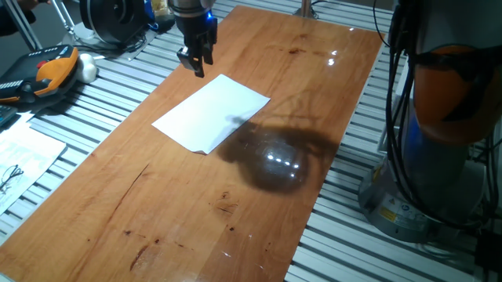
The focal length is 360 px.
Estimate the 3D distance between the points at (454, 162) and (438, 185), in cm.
4.9
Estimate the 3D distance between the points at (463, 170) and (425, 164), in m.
0.067
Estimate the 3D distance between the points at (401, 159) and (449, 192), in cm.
10.3
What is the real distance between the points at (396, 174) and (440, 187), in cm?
7.7
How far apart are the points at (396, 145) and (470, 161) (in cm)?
12.7
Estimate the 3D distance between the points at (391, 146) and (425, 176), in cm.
8.4
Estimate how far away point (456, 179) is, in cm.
64.9
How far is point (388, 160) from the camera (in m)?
0.707
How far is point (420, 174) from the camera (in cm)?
65.6
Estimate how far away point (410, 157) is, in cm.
66.8
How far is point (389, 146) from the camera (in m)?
0.712
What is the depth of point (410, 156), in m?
0.669
